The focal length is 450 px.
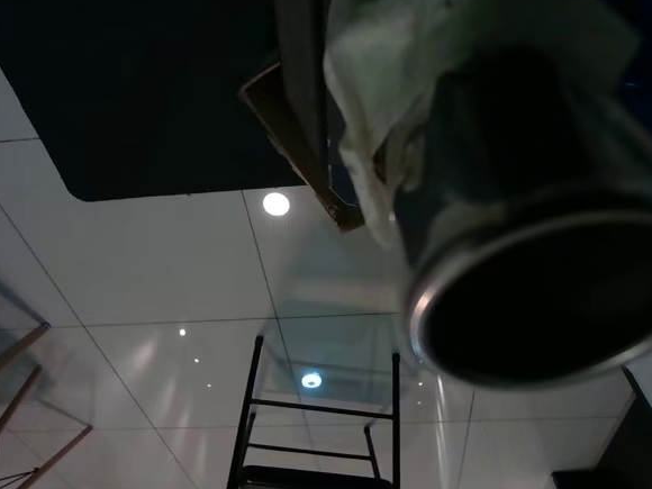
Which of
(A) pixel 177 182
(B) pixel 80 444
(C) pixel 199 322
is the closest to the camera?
(A) pixel 177 182

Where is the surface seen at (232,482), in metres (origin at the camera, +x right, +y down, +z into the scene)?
(-0.199, 0.504, 0.931)

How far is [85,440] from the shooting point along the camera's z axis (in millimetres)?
1478

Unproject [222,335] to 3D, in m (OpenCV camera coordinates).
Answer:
(-0.261, 0.228, 1.115)

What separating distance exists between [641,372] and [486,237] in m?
1.05

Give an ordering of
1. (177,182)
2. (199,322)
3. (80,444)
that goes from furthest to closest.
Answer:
1. (80,444)
2. (199,322)
3. (177,182)

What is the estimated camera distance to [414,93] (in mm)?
108

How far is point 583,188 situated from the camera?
99 mm

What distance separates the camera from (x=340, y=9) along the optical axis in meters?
0.09

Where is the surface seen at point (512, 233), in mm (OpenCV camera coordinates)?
(42, -3, 98)

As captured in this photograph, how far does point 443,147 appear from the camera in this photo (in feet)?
0.37

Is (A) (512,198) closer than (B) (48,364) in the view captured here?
Yes

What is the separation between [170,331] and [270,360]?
10.39 inches

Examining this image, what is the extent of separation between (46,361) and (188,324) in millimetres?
474

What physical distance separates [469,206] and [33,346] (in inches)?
55.17

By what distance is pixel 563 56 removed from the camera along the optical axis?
0.338 ft

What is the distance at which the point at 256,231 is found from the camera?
3.042ft

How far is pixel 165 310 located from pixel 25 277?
13.25 inches

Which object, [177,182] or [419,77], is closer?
[419,77]

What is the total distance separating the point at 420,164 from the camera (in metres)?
0.10

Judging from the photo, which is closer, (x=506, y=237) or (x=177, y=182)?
(x=506, y=237)

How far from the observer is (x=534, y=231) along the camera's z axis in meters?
0.10

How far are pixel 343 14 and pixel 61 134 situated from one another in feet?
2.79
